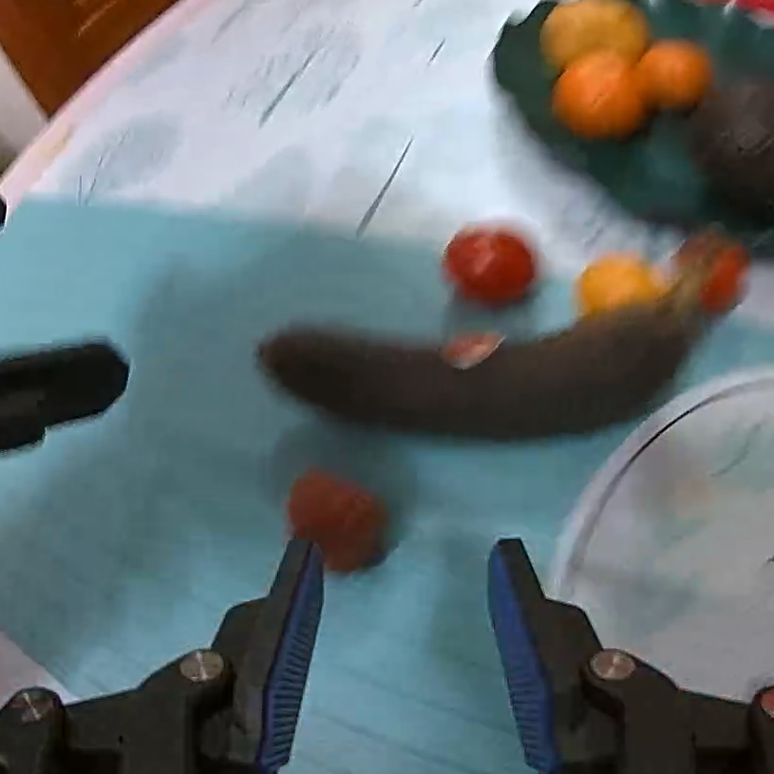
Hauling the wrinkled red fruit seen at <330, 511> over to the reddish fruit seen at <488, 266>, which side of the wrinkled red fruit seen at <330, 511> is the trailing side, right or left?

left

Counting pixel columns from the left edge, does the dark green scalloped plate seen at <647, 172> come before the middle column?

no

Turn this picture through a half turn: is the dark green scalloped plate seen at <647, 172> then on the left or right of it?

left

